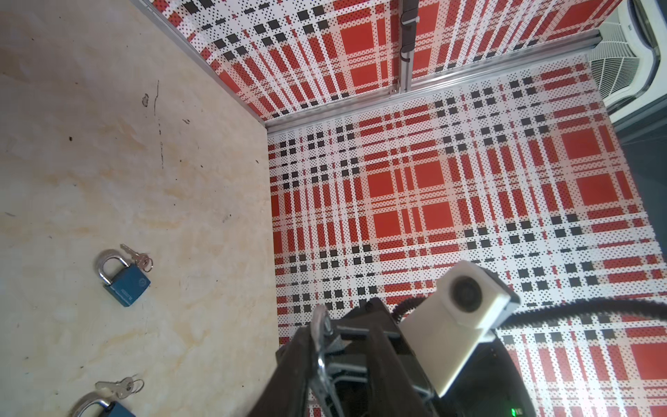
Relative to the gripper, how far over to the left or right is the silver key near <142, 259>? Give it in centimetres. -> I'd say 27.1 cm left.
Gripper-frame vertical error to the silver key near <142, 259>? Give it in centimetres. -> The gripper's vertical error to the silver key near <142, 259>, expressed in its own frame, is 12.1 cm down.
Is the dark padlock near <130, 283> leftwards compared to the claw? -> yep
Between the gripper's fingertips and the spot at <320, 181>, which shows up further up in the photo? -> The spot at <320, 181> is further up in the photo.
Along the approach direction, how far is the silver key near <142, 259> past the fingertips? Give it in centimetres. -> That'd be 20.3 cm.
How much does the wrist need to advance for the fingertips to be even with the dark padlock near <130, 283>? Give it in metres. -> Around 0.167 m forward.
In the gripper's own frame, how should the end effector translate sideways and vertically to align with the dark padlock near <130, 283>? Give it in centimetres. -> The gripper should go 26.1 cm left and 12.7 cm down.
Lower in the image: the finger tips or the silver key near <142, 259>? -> The finger tips are lower in the image.
